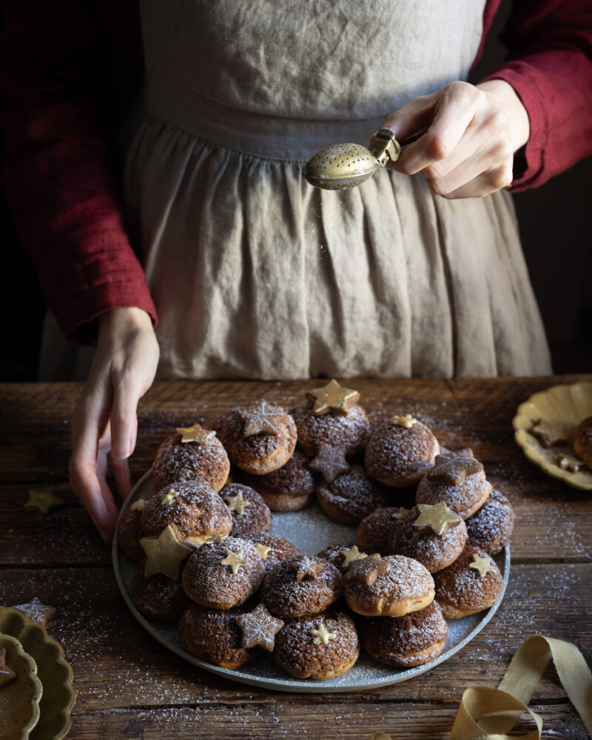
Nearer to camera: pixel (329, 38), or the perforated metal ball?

the perforated metal ball

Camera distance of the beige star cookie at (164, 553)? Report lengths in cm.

74.8 cm

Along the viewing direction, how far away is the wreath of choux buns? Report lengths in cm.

72.2 cm

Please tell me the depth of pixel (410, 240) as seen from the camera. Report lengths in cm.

104.6 cm

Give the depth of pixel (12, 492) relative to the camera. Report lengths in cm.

90.8 cm

